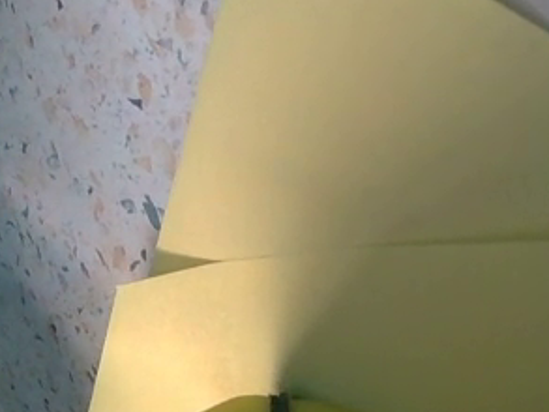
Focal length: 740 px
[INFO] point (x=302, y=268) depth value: 0.083 metres
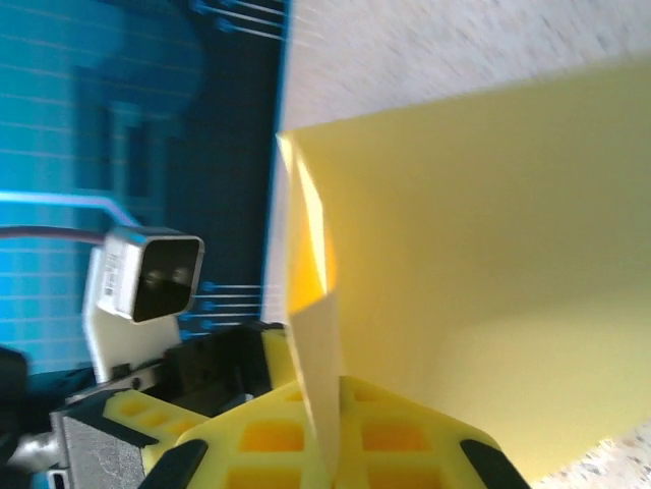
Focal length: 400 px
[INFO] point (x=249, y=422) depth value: 0.070 metres
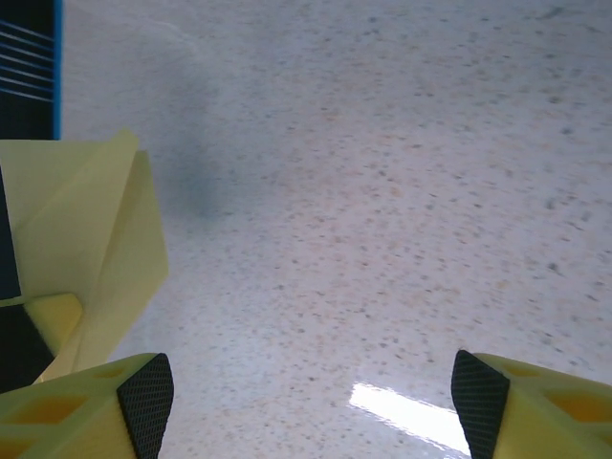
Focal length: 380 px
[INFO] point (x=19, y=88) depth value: 0.640 metres
